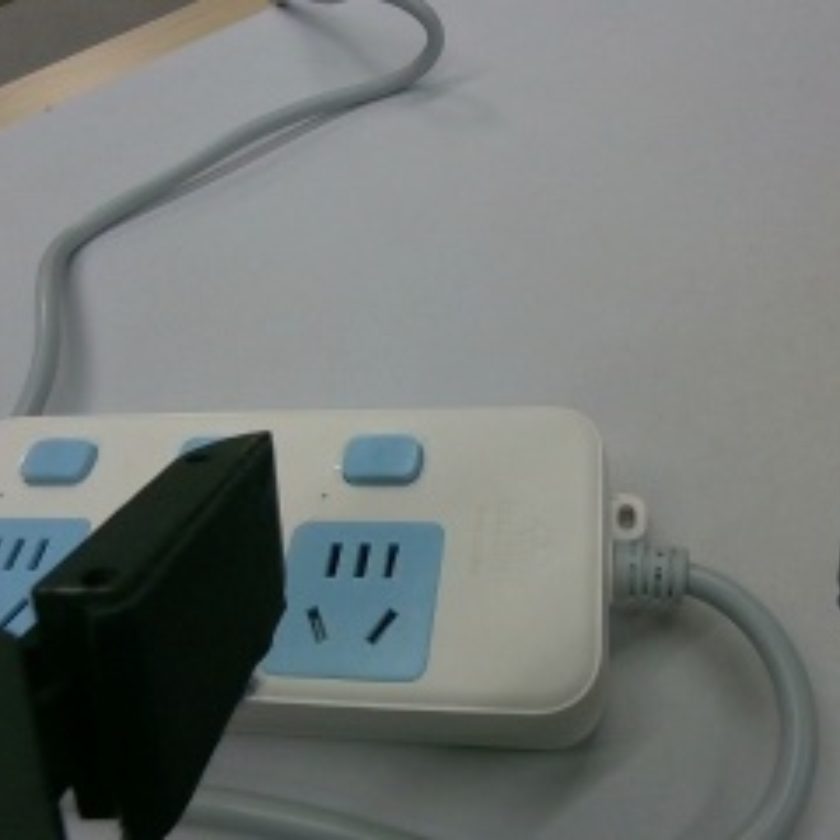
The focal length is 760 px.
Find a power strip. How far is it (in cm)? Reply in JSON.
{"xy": [439, 645], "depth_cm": 15.2}
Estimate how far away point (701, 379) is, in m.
0.215
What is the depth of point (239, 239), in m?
0.279
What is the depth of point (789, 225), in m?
0.247
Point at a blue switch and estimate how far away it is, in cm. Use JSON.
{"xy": [383, 456], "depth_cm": 17.4}
